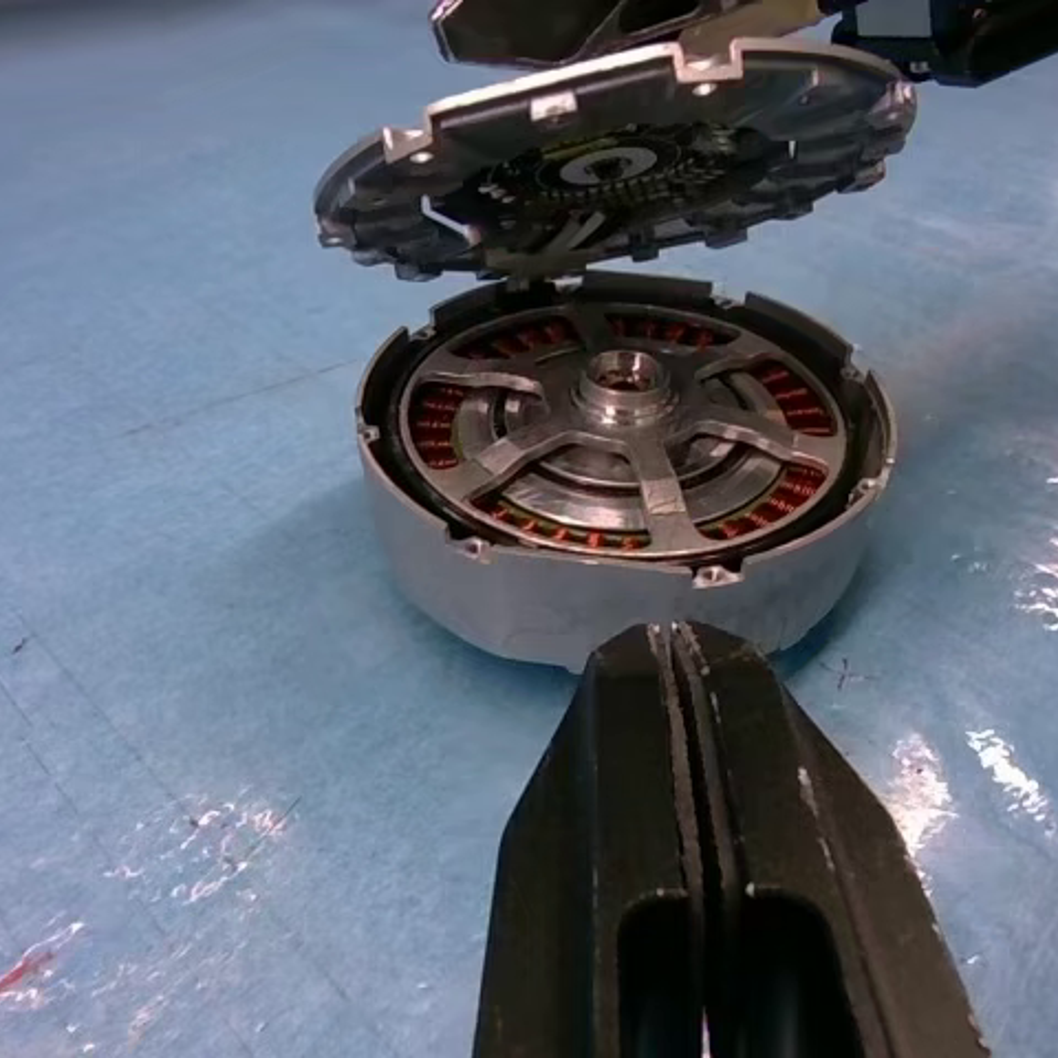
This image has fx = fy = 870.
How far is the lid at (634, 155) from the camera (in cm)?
11.6
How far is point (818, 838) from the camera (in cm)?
6.4
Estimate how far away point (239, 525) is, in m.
0.17
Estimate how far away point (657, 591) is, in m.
0.13
